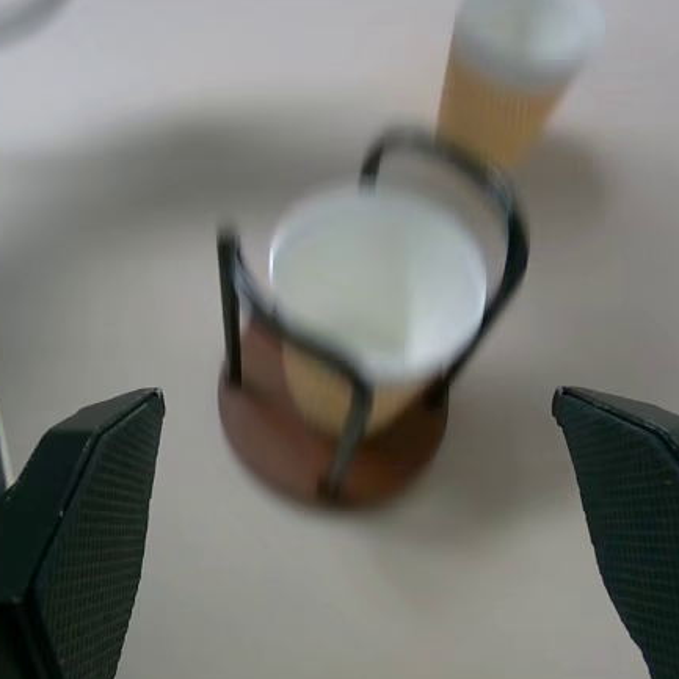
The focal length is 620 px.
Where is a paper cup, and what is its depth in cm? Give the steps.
Pixel: (529, 30)
Edge pixels: (454, 24), (560, 95)
Span in pixels = sqrt((560 - 454)**2 + (95 - 24)**2) = 128 px
Real span ~ 6.3 cm
Distance from the camera = focal length * real span / span in pixels = 620 * 6.3 / 128 = 30.5 cm
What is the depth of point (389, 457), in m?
0.267
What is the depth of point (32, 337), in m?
0.298
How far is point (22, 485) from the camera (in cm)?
6.9
